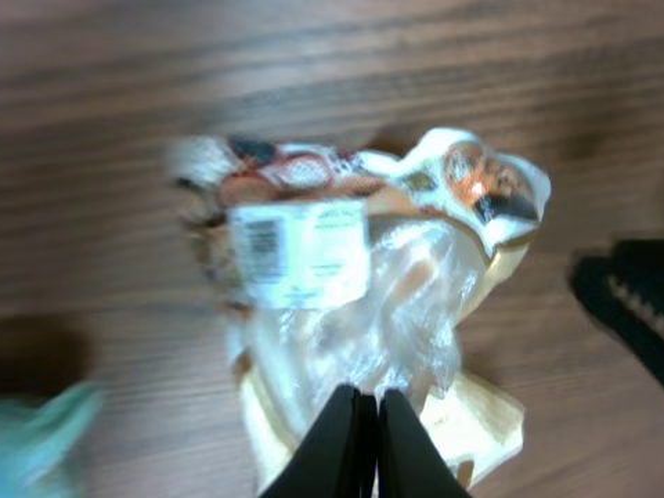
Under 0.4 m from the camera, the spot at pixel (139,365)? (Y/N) Y
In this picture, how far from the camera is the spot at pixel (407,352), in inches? 7.4
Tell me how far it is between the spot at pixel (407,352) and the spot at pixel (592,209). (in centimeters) 14.6
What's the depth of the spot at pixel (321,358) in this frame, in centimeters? 18.7
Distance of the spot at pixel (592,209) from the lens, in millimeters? 244
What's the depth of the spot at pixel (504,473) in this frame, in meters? 0.293
